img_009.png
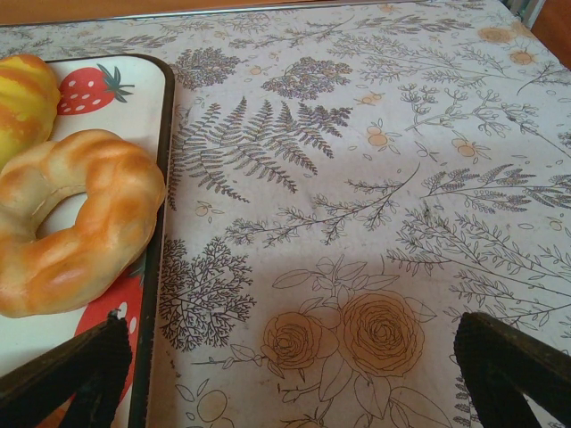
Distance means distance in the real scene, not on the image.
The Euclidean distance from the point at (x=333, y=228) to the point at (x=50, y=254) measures 0.136m.
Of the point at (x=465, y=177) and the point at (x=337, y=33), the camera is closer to the point at (x=465, y=177).
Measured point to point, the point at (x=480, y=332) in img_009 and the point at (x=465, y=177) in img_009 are 0.150m apart.
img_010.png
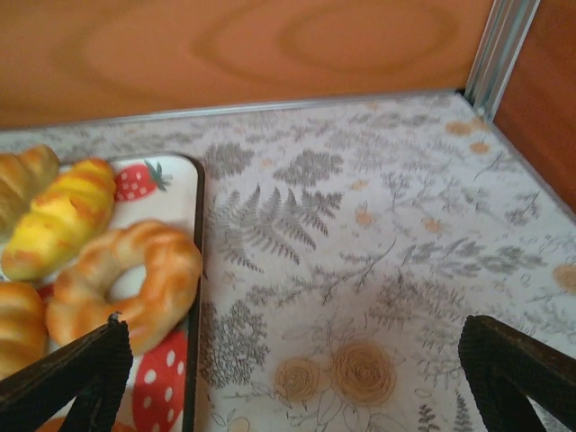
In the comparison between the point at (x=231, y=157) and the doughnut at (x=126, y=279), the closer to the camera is the doughnut at (x=126, y=279).
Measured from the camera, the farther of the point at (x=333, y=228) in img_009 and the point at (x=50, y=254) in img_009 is the point at (x=333, y=228) in img_009.
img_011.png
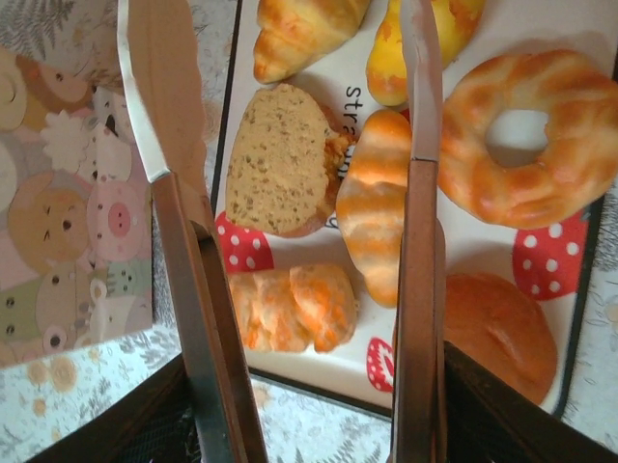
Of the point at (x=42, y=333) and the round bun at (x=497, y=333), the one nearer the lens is the round bun at (x=497, y=333).
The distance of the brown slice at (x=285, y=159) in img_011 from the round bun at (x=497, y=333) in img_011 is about 0.177m.
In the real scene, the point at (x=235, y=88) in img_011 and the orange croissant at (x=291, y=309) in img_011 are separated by 0.185m, point to point.
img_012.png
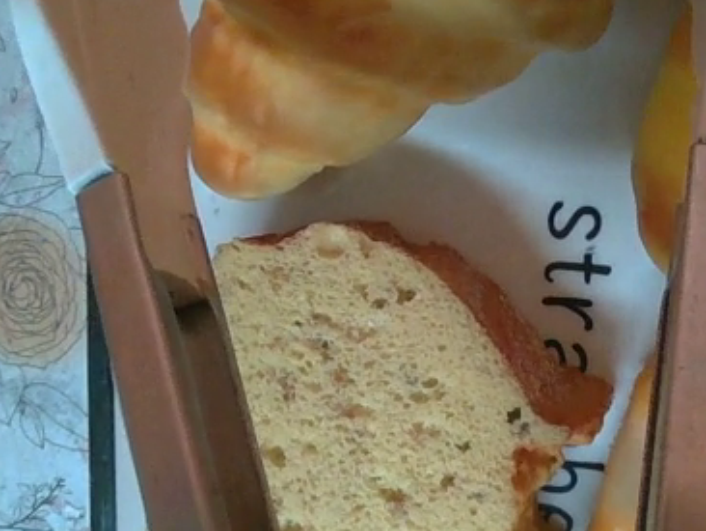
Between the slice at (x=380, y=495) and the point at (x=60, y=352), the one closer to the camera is the slice at (x=380, y=495).
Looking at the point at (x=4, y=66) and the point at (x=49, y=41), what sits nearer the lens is the point at (x=49, y=41).
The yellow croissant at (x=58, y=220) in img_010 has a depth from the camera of 0.267m.
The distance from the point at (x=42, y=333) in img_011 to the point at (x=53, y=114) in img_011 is 0.155m.
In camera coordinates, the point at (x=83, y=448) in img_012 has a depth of 0.196m.
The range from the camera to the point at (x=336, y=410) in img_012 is 0.149m.
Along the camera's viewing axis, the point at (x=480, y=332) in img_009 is 0.087m out.
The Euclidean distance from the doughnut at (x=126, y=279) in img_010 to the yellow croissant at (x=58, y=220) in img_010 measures 0.070m.
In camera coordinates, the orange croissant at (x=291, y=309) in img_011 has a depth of 0.250m.
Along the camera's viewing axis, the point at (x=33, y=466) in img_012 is 0.201m out.
